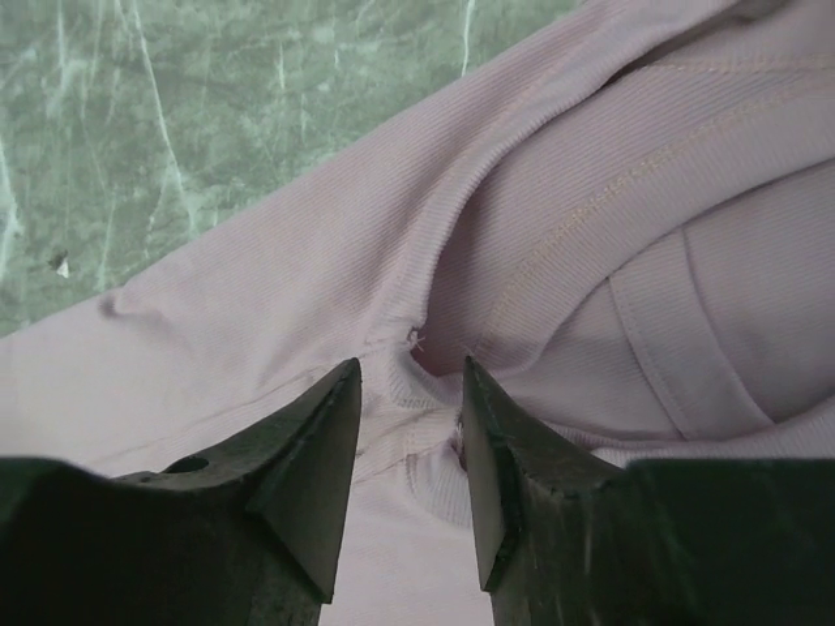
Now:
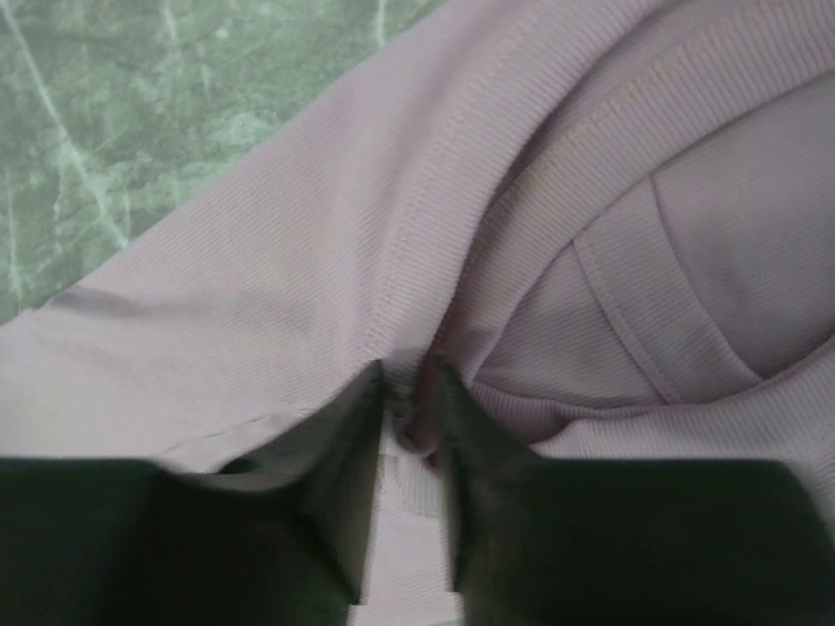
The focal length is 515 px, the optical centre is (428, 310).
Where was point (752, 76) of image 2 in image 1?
[774, 159]
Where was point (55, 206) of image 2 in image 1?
[151, 218]
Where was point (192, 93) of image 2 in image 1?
[290, 133]
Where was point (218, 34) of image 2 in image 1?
[320, 88]
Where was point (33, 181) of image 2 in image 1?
[136, 195]
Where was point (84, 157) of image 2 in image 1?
[185, 178]
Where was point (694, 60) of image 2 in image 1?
[726, 142]
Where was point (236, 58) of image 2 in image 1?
[333, 107]
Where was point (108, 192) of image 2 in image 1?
[201, 209]
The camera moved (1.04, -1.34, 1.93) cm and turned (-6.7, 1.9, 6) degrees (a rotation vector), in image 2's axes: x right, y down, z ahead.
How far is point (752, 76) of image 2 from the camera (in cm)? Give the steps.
Match in image 1: (774, 159)
Lens distortion: small
Without the rotation = (774, 159) rotated by (6.7, -1.9, -6) degrees = (744, 59)
Shift in y = 59 − 76 = -17 px
Pixels from centre = 59 − 310 = -251 px
Depth = (focal length × move down − pixels from centre × move ahead) ÷ shift = (515 × (-1.34) − (-251) × 1.93) ÷ (-17) = (-690.1 − (-484.43)) ÷ (-17) = -205.67 ÷ (-17) = 12.1 cm
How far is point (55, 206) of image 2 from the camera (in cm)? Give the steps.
Match in image 1: (151, 218)
Lens distortion: small
Without the rotation = (151, 218) rotated by (6.7, -1.9, -6) degrees = (109, 184)
Shift in x = 109 − 55 = 54 px
Pixels from centre = 109 − 428 = -319 px
Depth = (focal length × move right − pixels from centre × move ahead) ÷ shift = (515 × 1.04 − (-319) × 1.93) ÷ 54 = (535.6 − (-615.67)) ÷ 54 = 1151.27 ÷ 54 = 21.3 cm
